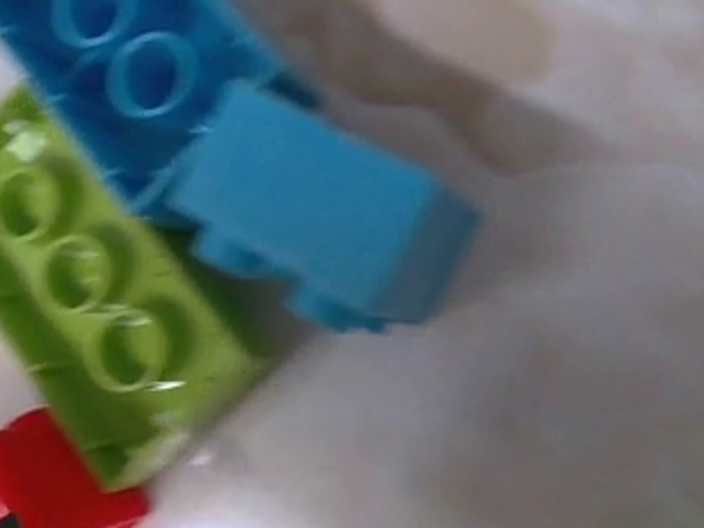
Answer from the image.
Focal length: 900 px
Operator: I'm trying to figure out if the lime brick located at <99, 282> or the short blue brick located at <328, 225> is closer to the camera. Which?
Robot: short blue brick
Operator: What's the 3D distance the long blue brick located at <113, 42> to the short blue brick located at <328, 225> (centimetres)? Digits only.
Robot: 5.1
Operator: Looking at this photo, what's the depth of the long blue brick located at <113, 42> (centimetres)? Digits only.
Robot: 13.8
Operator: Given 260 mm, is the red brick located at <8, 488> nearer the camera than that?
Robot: yes
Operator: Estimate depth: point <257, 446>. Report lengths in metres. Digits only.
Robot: 0.147
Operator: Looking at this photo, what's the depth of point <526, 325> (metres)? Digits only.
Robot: 0.135
